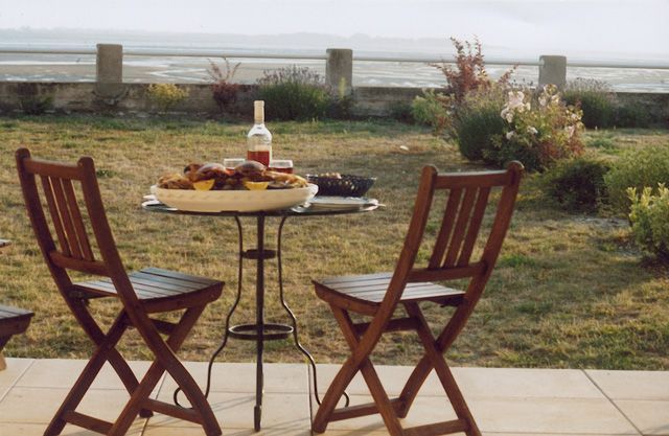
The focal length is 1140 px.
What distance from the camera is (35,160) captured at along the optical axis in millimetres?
3703

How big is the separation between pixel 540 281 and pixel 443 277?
3.63 m

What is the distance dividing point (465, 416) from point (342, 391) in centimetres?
43

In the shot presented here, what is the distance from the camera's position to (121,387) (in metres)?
4.47

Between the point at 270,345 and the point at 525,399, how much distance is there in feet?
5.60

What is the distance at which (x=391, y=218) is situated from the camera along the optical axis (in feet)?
30.0

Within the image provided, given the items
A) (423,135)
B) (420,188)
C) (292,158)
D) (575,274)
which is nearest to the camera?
(420,188)

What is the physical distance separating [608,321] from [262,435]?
288 cm

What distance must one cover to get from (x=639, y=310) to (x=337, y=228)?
2.86 meters

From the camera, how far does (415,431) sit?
3801 millimetres

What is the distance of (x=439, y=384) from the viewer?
4.59m

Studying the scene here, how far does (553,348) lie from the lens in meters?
5.69

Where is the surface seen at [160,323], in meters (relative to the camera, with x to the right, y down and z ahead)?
(-0.62, 0.38, 4.08)

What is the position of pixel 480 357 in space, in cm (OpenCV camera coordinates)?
(72, 69, 564)

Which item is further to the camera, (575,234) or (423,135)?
(423,135)

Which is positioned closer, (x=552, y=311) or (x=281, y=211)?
(x=281, y=211)

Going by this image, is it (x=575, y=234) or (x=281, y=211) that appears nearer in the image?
(x=281, y=211)

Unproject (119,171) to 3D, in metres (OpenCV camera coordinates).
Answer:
(-2.06, -0.44, 10.95)

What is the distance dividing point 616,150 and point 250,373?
963cm

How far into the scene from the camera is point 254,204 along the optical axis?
3.83 meters

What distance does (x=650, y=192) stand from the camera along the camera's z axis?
27.8 ft

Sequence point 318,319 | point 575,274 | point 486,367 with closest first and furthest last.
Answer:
point 486,367 → point 318,319 → point 575,274

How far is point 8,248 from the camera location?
25.4ft
